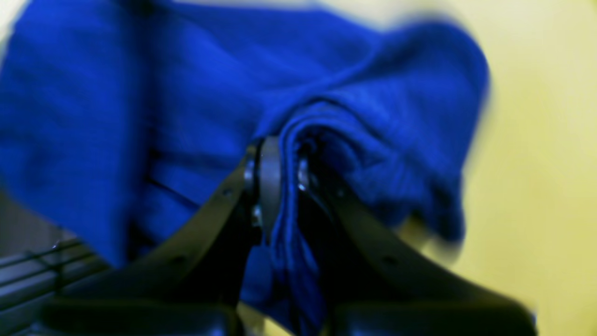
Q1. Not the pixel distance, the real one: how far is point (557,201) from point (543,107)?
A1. About 43 millimetres

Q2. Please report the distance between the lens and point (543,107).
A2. About 114 millimetres

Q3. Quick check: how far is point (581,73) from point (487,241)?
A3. About 85 millimetres

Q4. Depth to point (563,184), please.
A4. About 113 millimetres

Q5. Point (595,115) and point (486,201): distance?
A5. About 57 millimetres

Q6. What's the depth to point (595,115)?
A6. About 109 millimetres

